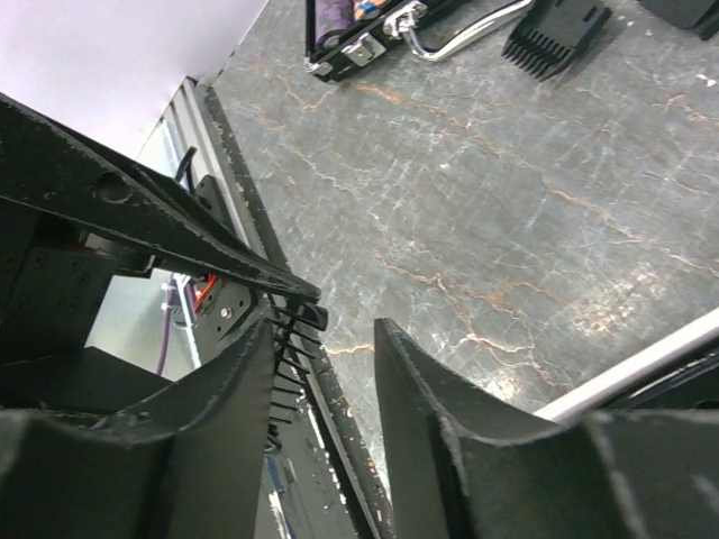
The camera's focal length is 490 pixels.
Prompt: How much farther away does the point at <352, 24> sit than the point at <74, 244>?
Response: 226 mm

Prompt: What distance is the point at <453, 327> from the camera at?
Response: 316 mm

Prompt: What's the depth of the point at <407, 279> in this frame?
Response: 349 mm

